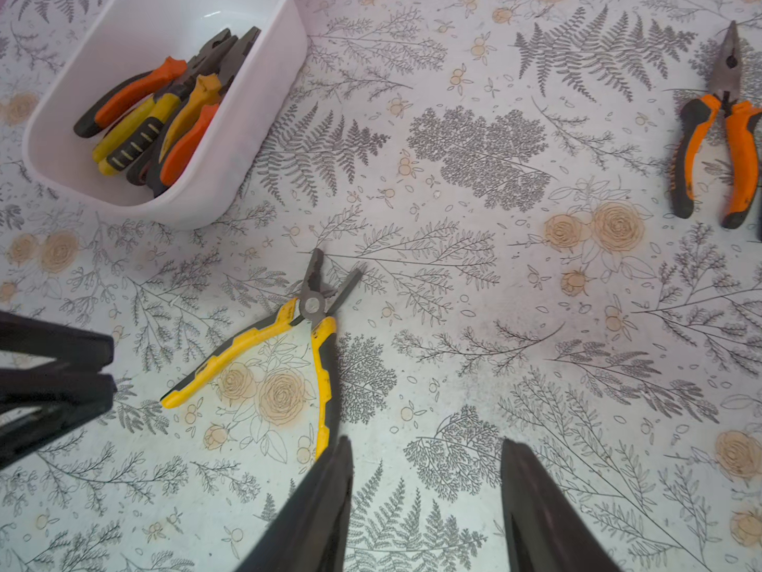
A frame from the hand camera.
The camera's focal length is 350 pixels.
<question>The pliers at x=698, y=112: how far in front of the fingers, along the direction the hand points, in inches? Just the number.</question>
<answer>9.1</answer>
<question>need to line up on the pliers at x=698, y=112, how much each way
Give it in inches.</question>
<answer>right 8.3, then up 2.6</answer>
